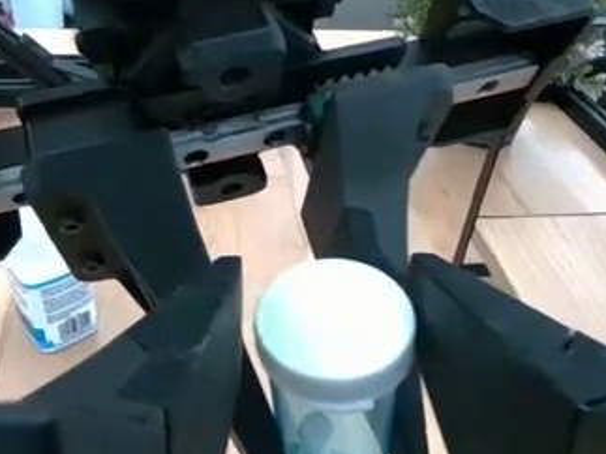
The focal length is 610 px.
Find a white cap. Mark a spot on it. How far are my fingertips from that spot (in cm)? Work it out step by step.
Where the fingertips would meet: pixel (324, 276), depth ≈ 10.9 cm
White cap: pixel (336, 325), depth ≈ 10.1 cm
Ahead = object depth − fingertip depth = 10.1 − 10.9 = -0.8 cm
Right of the fingertips ≈ 0.1 cm
Down from the fingertips ≈ 0.7 cm
Total distance = √(ahead² + right² + down²) = √((-0.8)² + 0.1² + 0.7²) = 1.1 cm
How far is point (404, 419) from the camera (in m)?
0.115
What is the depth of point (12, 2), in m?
2.131
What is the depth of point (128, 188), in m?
0.121
